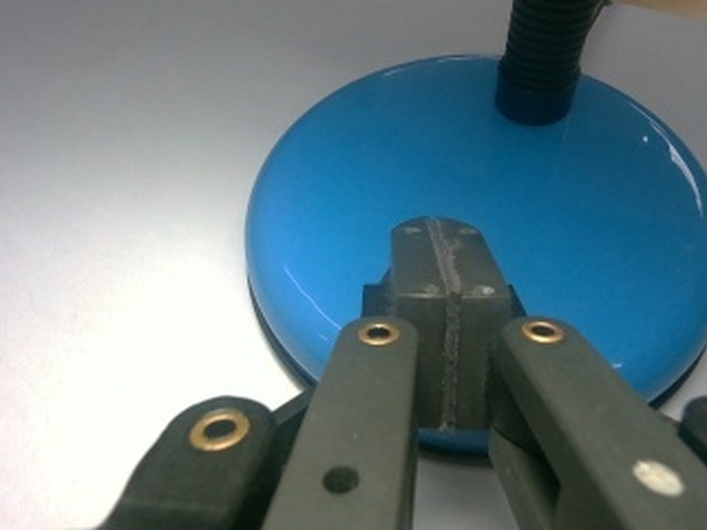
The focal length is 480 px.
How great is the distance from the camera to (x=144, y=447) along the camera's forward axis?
12.8cm

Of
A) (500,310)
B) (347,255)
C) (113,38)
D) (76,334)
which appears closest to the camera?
(500,310)

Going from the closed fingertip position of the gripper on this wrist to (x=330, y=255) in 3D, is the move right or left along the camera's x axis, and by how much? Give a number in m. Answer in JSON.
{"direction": "left", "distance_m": 0.025}

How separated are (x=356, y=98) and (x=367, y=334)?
109 millimetres

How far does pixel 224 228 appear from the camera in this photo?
0.166 meters

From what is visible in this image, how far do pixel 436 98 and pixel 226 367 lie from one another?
0.347 feet

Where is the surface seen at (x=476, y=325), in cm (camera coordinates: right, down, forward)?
(2.0, 1.0, 7.8)

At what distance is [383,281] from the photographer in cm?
11.0

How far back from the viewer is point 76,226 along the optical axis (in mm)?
174

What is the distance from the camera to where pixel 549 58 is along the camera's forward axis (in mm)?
133

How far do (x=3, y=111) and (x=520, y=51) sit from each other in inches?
8.37

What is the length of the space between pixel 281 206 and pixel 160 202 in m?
0.063

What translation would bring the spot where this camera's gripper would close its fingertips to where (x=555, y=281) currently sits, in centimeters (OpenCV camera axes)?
(3.1, -0.2, 0.4)

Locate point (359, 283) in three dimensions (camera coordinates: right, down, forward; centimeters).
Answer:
(0.2, 0.5, 12.0)

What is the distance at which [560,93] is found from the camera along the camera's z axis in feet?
0.463

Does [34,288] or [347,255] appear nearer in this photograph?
[347,255]

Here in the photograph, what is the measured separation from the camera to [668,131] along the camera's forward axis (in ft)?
0.458

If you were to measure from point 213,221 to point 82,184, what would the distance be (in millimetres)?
57

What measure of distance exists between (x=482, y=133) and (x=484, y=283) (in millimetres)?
79

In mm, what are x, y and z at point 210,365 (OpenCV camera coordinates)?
(-39, 28, 138)

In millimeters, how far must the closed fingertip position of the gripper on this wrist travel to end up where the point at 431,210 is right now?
28

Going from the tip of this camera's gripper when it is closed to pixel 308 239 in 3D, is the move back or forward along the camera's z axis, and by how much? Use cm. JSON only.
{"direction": "forward", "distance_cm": 1.8}

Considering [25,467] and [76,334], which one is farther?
[76,334]

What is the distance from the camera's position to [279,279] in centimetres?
12.6

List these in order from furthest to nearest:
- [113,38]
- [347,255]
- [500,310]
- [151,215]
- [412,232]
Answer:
[113,38], [151,215], [347,255], [412,232], [500,310]

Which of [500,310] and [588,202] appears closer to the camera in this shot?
[500,310]

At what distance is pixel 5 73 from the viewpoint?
9.21 inches
